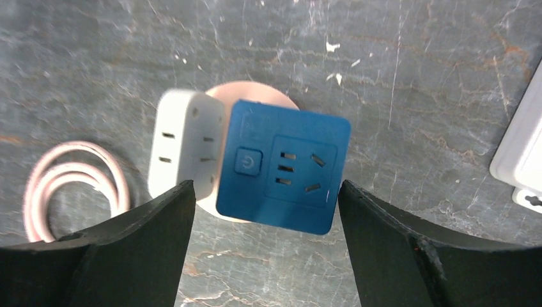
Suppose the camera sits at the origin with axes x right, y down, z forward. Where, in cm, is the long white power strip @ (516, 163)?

[16.7, 0.6, 18.5]

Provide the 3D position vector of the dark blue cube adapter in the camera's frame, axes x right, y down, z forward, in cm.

[0.8, -0.5, 13.3]

